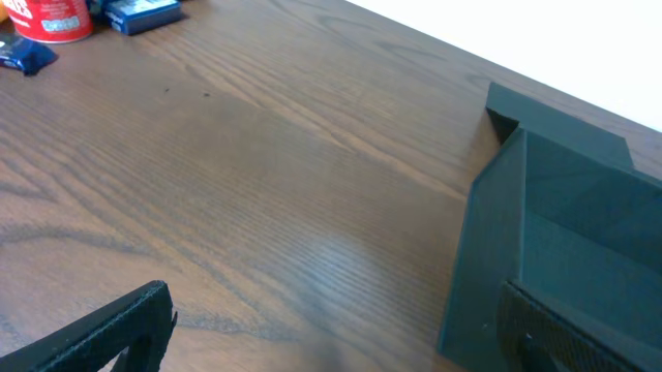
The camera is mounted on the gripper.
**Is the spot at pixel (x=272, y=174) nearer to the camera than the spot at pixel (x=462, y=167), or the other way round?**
That would be the spot at pixel (x=272, y=174).

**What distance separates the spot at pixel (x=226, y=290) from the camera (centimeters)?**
It's 21.8 cm away.

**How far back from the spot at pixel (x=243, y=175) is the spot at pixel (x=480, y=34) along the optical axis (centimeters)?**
26.0 cm more distance.

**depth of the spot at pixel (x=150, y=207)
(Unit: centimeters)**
Maybe 24.4 cm.

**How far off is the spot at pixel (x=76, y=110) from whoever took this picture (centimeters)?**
About 28.7 cm from the camera.

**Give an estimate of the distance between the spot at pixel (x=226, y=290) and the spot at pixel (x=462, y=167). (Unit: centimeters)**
approx 26.2 cm

